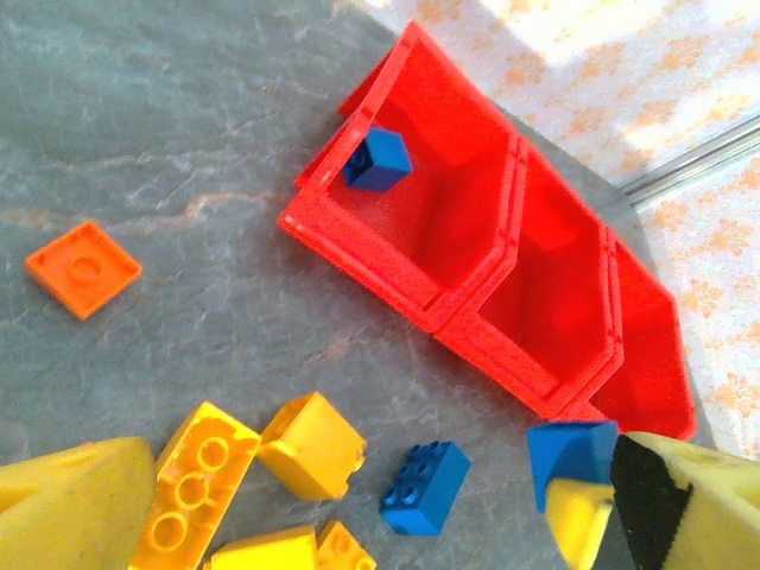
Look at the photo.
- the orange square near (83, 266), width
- About 3.3 cm.
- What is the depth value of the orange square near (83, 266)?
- About 20.2 cm.
